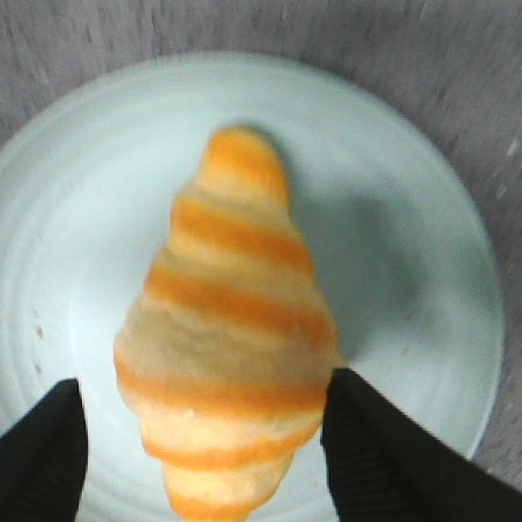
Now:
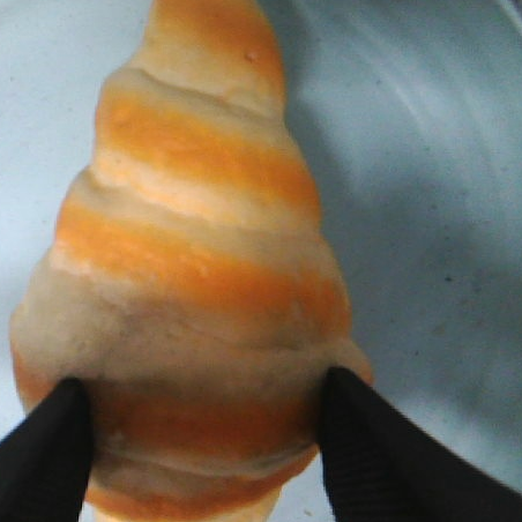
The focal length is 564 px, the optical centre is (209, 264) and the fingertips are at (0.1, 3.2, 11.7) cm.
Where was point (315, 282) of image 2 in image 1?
[310, 312]
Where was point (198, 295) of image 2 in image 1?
[234, 321]
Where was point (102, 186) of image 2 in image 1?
[176, 256]
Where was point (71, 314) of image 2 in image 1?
[157, 333]
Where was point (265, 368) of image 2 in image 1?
[275, 366]
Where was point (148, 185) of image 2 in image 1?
[205, 255]
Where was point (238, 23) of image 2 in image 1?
[258, 161]
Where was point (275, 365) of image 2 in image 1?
[281, 365]
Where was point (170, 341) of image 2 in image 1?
[218, 348]
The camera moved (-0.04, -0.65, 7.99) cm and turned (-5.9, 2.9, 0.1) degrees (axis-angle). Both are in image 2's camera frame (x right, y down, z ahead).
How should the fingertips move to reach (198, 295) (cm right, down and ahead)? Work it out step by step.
Match in image 1: (234, 321)
Lens distortion: small
Without the rotation = (234, 321) rotated by (5.9, -2.9, -0.1) degrees = (205, 263)
Shift in y = 263 − 295 = -32 px
Pixels from centre = 263 − 264 = -1 px
Depth = (focal length × move down − pixels from centre × move ahead) / shift = (564 × (-0.65) − (-1) × 7.99) / (-32) = (-366.6 − (-7.99)) / (-32) = -358.61 / (-32) = 11.2 cm
Right of the camera = (x − centre x) × depth / focal length = (198 − 209) × 11.2 / 564 = -0.2 cm
Down from the camera = (y − centre y) × depth / focal length = (295 − 264) × 11.2 / 564 = 0.6 cm
Offset = (right, down, depth) − fingertips = (-0.2, 0.6, 11.2) − (0.1, 3.2, 11.7) = (-0.3, -2.6, -0.5) cm
Between the fingers? no
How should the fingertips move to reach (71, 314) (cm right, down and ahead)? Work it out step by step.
Match in image 1: (157, 333)
Lens distortion: small
Without the rotation = (157, 333) rotated by (5.9, -2.9, -0.1) degrees = (129, 275)
Shift in x = 129 − 71 = 58 px
Pixels from centre = 129 − 209 = -80 px
Depth = (focal length × move right − pixels from centre × move ahead) / shift = (564 × (-0.04) − (-80) × 7.99) / 58 = (-22.56 − (-639.2)) / 58 = 616.64 / 58 = 10.6 cm
Right of the camera = (x − centre x) × depth / focal length = (71 − 209) × 10.6 / 564 = -2.6 cm
Down from the camera = (y − centre y) × depth / focal length = (314 − 264) × 10.6 / 564 = 0.9 cm
Offset = (right, down, depth) − fingertips = (-2.6, 0.9, 10.6) − (0.1, 3.2, 11.7) = (-2.7, -2.3, -1.1) cm
Between the fingers? no
